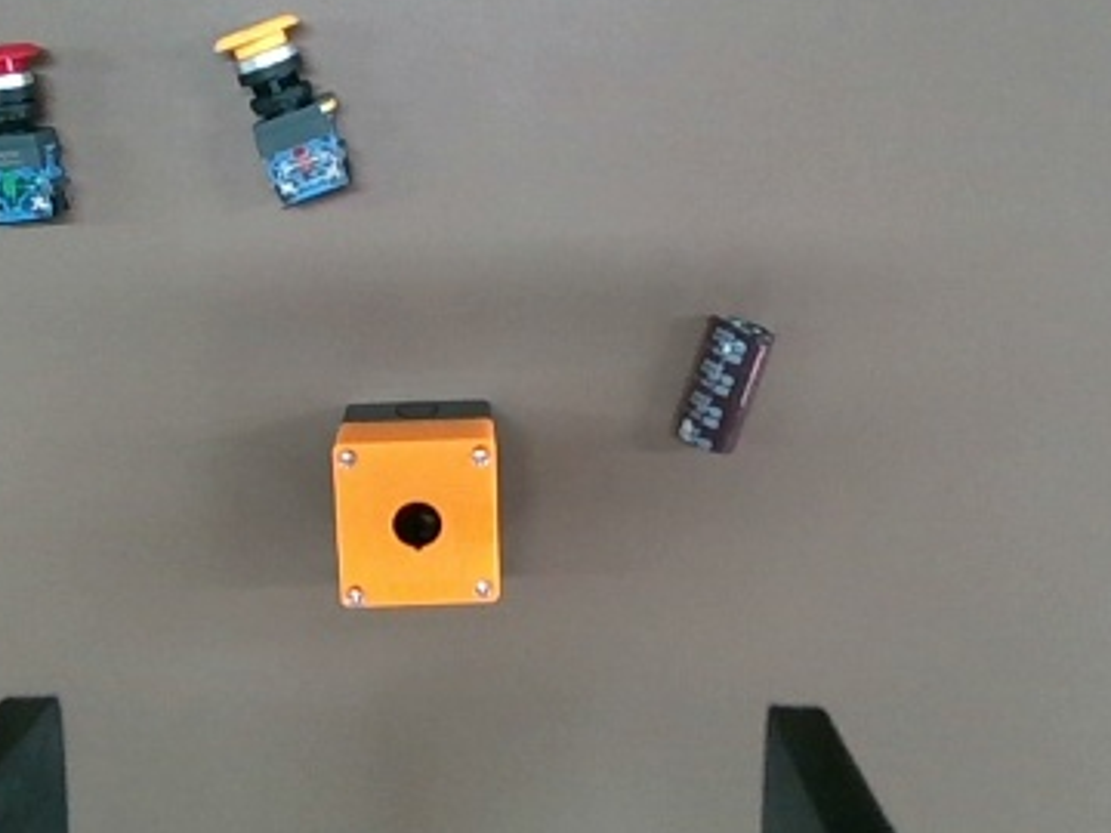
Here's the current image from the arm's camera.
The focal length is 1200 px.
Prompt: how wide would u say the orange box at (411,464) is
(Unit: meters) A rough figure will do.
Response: 0.07

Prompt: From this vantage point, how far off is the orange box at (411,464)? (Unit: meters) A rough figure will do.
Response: 0.53

